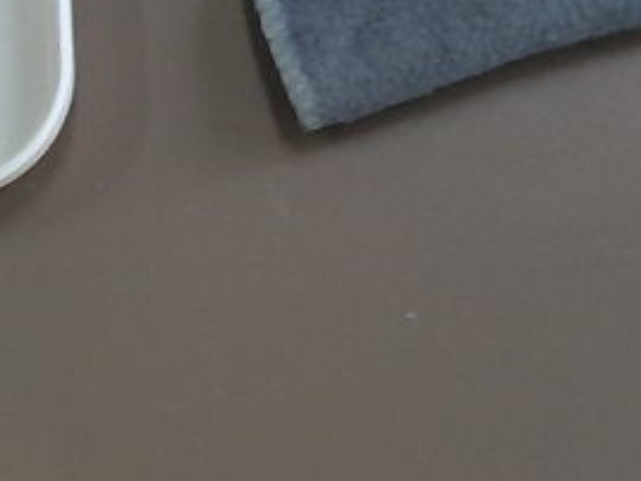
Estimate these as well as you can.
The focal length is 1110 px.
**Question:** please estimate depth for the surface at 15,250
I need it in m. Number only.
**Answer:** 0.301

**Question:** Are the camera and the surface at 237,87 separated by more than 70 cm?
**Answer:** no

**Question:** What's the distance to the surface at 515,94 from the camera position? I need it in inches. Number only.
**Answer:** 11.6

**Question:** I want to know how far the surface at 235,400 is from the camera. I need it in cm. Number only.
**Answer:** 28.7

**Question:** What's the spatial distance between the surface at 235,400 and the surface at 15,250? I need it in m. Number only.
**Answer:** 0.075

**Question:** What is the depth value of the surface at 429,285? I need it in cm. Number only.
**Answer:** 28.7

